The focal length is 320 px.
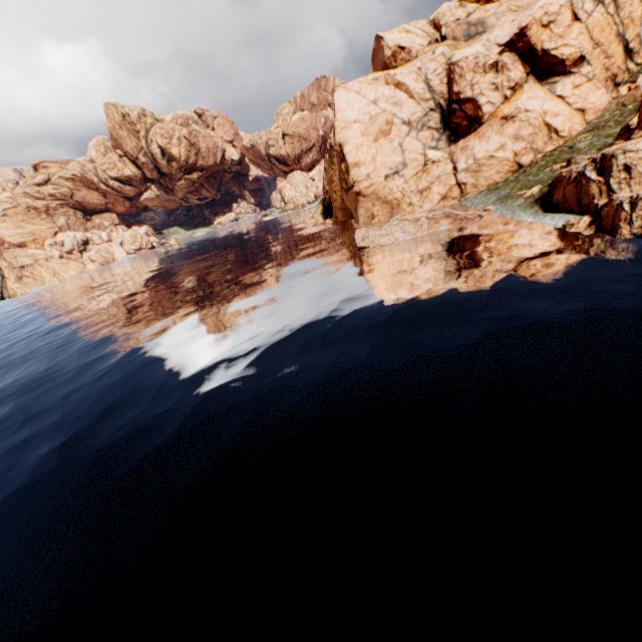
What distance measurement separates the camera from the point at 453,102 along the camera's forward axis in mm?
47594

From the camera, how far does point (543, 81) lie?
145 ft

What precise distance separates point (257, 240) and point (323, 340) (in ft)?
166

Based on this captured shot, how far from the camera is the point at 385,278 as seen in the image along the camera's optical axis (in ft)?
80.9

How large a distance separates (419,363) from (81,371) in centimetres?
2493

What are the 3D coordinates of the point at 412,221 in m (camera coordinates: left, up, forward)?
(-9.52, 10.35, 33.28)

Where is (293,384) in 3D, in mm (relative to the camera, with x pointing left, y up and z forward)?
(1299, -3000, 15117)

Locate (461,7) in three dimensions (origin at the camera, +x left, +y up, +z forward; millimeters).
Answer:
(-26056, 57953, 59344)

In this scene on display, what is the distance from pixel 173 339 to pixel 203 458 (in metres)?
15.3

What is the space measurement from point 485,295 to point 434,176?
34.0m

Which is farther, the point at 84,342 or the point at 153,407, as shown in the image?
the point at 84,342

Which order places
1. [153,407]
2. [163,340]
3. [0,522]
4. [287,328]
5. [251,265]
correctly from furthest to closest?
[251,265], [163,340], [287,328], [153,407], [0,522]

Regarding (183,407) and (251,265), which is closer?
(183,407)

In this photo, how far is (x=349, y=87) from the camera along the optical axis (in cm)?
5003

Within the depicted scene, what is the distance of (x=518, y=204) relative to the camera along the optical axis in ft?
103

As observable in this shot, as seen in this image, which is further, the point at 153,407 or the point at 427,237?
the point at 427,237

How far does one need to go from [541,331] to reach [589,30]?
172 ft

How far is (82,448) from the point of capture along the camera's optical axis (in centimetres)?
1511

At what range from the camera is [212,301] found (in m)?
32.1

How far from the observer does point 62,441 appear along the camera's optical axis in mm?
16125

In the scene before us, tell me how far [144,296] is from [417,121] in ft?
159

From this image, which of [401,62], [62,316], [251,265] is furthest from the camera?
[401,62]

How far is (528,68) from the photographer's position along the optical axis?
144ft
